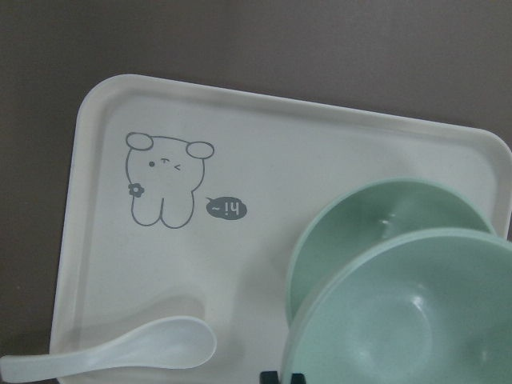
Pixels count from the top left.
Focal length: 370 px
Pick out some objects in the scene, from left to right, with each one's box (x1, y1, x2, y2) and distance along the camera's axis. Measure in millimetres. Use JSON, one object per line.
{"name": "white spoon", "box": [0, 316, 217, 382], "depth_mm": 253}
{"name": "white tray", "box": [50, 75, 512, 384], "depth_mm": 257}

